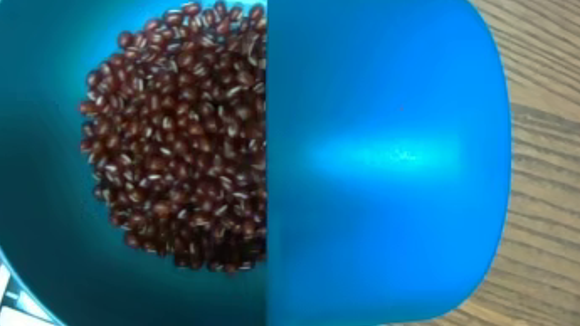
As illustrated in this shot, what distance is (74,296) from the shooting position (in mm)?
192

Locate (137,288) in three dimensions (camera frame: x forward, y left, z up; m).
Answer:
(0.220, 0.062, -0.051)

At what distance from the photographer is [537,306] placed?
0.987 feet

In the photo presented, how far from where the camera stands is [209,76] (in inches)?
8.84

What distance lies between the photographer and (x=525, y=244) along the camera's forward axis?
0.975ft

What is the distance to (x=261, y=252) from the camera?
0.235 meters

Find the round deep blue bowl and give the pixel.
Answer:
(27,83)

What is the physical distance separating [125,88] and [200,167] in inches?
1.78

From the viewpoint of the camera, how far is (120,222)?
0.229 meters

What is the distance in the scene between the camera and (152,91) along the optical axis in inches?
8.84

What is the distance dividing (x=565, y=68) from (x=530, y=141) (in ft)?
0.140

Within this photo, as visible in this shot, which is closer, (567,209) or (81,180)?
(81,180)

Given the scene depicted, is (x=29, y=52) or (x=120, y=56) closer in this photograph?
(x=29, y=52)

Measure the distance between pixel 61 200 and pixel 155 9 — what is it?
8.6 centimetres

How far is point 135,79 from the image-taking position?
225 mm

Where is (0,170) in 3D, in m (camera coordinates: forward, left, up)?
(0.186, 0.099, -0.003)

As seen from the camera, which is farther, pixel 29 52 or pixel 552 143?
pixel 552 143

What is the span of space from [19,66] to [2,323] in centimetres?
14.3

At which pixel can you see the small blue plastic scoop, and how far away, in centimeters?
[389, 148], 9.2 centimeters

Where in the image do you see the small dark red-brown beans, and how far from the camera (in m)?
(179, 131), 0.223 m
